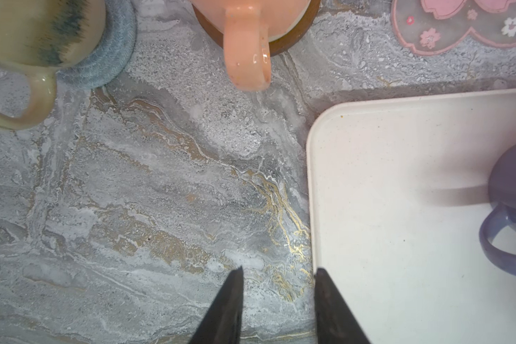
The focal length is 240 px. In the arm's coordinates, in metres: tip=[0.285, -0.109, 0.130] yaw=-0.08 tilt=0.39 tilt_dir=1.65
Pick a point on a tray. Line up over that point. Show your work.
Tray: pixel (381, 158)
Where the gripper would land: (284, 193)
Gap right in the picture ≈ 0.085 m
Gap up in the picture ≈ 0.031 m
Picture right, in the arm's axes = (cos(yaw), sin(yaw)) = (cos(-0.08), sin(-0.08)) = (0.997, -0.080)
Picture up, in the arm's axes = (-sin(yaw), cos(yaw)) = (0.080, 0.997)
Move = gap right × picture right + gap up × picture up = 0.085 × (0.997, -0.080) + 0.031 × (0.080, 0.997) = (0.087, 0.024) m
Goal = tip + move = (0.285, -0.109) + (0.087, 0.024) = (0.372, -0.085) m
Length of the move = √(0.087² + 0.024²) = 0.090 m
Lined up before moving (within 0.02 m)? 0.090 ≥ 0.02, so no
